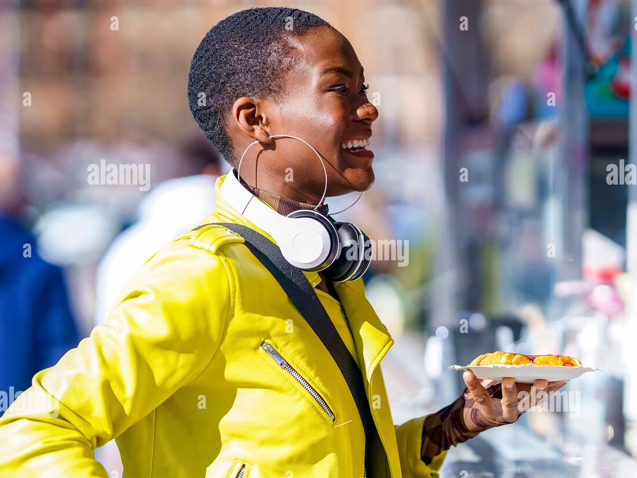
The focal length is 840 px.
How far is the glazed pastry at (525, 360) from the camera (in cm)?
156.5
